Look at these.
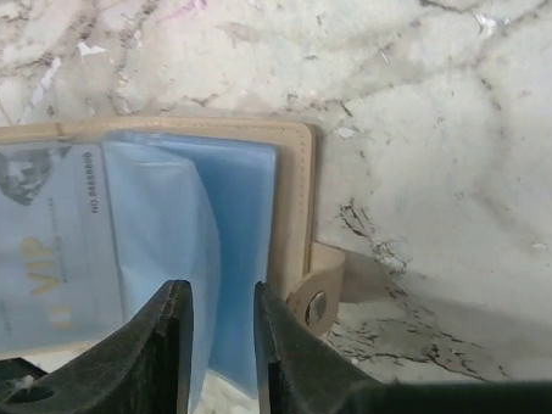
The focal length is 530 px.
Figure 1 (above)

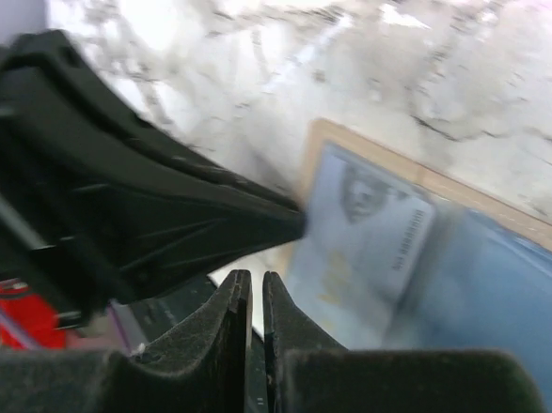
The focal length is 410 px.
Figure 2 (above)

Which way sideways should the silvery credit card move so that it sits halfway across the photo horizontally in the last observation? left
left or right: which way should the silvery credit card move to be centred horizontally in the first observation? right
